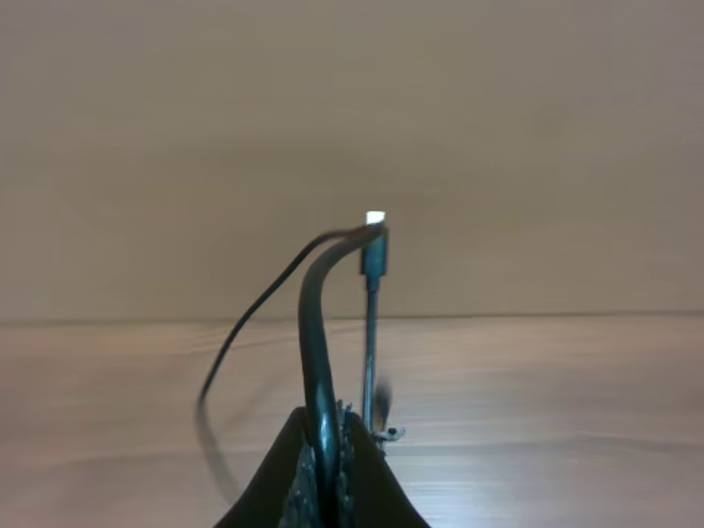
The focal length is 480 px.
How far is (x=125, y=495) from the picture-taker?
48.6 centimetres

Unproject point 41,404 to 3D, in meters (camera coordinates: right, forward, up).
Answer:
(-0.365, 0.542, -0.165)

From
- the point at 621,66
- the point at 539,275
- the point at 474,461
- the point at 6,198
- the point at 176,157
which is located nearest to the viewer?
the point at 621,66

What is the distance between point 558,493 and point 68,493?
51.3 centimetres

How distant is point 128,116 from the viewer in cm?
38.4

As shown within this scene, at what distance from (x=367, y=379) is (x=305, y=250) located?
0.577 feet

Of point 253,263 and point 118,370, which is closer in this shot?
point 253,263

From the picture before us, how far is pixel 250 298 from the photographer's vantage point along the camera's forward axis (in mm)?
585

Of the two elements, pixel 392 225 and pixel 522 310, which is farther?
pixel 522 310

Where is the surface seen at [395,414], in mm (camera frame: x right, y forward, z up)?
(49, 547, -172)

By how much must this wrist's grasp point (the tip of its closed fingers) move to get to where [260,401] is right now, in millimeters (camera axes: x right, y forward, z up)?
(-102, 457, -126)

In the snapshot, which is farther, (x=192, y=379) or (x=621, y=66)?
(x=192, y=379)

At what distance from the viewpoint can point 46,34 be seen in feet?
1.084

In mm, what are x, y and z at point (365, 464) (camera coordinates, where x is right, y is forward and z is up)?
(2, 69, -29)

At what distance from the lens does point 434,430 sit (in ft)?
1.762

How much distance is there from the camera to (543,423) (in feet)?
1.789

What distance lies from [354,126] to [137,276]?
32.0cm

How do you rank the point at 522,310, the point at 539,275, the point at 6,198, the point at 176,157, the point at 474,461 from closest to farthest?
the point at 176,157 < the point at 6,198 < the point at 474,461 < the point at 539,275 < the point at 522,310

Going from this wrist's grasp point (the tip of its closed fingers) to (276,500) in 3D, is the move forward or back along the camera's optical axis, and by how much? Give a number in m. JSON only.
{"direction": "back", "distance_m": 0.036}

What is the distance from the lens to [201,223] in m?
0.482

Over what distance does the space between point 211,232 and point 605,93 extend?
1.231ft

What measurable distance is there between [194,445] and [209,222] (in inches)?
9.76

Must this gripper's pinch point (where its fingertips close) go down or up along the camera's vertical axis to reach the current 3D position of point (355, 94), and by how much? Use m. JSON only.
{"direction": "up", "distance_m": 0.166}

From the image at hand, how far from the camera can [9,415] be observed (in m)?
0.533

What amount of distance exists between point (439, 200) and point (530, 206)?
9.1 centimetres

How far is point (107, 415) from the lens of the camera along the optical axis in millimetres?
536

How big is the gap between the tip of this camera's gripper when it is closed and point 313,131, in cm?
33.8
